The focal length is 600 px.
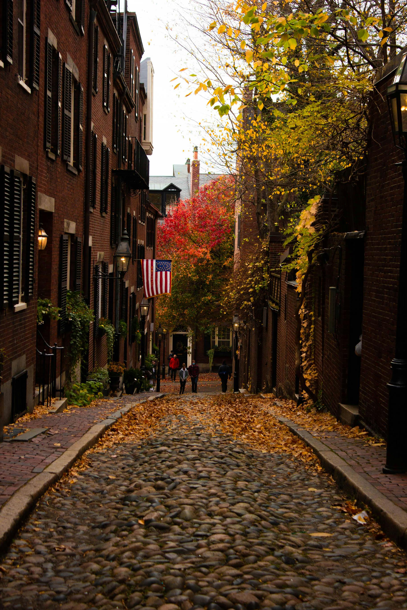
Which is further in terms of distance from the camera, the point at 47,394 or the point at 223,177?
the point at 223,177

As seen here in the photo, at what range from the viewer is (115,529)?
488 centimetres

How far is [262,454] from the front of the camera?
316 inches

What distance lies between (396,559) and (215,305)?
35008 mm

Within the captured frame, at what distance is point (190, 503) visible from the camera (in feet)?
18.1

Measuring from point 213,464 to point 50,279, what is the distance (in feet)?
20.0

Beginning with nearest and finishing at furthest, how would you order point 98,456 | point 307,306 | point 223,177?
point 98,456 < point 307,306 < point 223,177

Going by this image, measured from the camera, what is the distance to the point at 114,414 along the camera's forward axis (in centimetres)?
1100

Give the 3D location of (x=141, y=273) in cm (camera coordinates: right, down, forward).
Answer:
(-271, -141, 2641)

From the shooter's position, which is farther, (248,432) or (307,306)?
(307,306)

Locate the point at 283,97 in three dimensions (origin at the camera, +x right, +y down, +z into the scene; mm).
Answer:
(1856, -4806, 13922)

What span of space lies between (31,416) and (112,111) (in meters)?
13.4

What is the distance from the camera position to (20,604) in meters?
3.56

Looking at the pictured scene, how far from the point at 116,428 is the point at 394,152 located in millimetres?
6060

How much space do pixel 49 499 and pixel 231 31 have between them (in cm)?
570

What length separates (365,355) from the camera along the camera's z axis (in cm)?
828

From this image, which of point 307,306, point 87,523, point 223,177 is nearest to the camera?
point 87,523

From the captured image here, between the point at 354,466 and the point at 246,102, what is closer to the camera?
the point at 354,466

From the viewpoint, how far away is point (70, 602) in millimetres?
3605

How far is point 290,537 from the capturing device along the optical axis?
15.7 ft

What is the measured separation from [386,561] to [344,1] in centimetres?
948

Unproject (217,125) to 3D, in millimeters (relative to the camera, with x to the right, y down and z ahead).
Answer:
(407, -5204, 17375)

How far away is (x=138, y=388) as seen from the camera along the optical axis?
2142 centimetres
